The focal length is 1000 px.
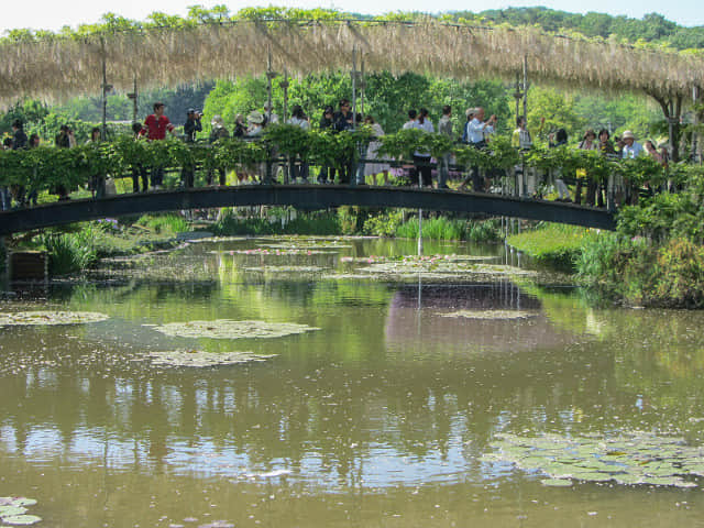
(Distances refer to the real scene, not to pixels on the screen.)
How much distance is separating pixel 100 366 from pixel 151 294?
25.7 feet

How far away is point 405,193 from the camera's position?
20172 mm

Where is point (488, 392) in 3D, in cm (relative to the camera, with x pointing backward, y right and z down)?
(-1022, 140, 131)

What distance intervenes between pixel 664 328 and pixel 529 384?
188 inches

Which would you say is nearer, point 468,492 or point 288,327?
point 468,492

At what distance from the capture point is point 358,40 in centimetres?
1945

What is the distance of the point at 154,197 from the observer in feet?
65.9

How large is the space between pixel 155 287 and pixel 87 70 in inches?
181

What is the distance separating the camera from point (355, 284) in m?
21.4

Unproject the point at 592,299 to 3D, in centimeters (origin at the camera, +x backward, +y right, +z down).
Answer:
(-1831, 441, 66)

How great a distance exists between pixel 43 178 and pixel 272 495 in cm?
1436

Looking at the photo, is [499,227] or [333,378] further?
[499,227]

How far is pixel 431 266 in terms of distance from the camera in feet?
83.6

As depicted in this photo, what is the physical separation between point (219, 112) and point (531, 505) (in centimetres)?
5806

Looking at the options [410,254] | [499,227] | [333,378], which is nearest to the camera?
[333,378]

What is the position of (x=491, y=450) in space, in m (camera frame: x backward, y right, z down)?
(-7.99, 1.11, 1.49)

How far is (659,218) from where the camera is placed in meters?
18.3

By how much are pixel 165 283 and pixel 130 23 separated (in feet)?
18.2

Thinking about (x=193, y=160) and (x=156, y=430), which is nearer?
(x=156, y=430)

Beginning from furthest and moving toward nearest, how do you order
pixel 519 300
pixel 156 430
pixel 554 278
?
pixel 554 278, pixel 519 300, pixel 156 430

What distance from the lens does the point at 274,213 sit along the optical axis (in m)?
48.9

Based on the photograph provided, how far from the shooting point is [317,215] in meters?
48.6

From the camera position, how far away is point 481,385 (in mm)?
10555
